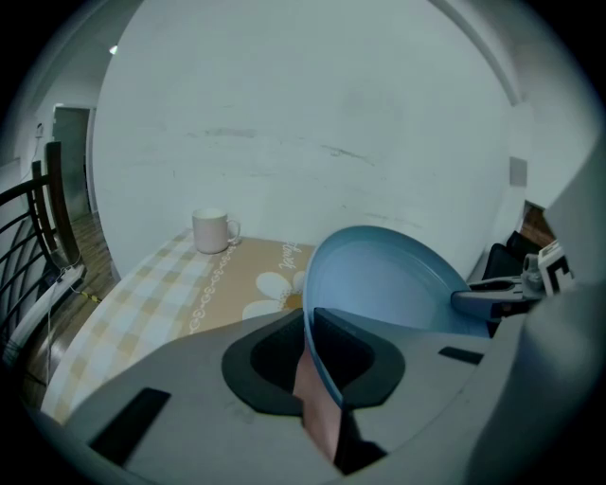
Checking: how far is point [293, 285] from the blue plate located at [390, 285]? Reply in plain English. About 18.2 centimetres.
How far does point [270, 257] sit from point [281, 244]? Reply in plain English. I'd say 7.3 centimetres.
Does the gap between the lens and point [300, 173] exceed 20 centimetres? yes
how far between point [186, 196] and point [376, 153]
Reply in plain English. Roughly 56.6 centimetres.
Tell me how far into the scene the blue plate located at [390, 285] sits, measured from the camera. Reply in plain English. I'd estimate 16.2 centimetres.
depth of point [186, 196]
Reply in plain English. Estimated at 33.6 centimetres.
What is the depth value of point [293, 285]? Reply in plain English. Depth: 28.1 centimetres.
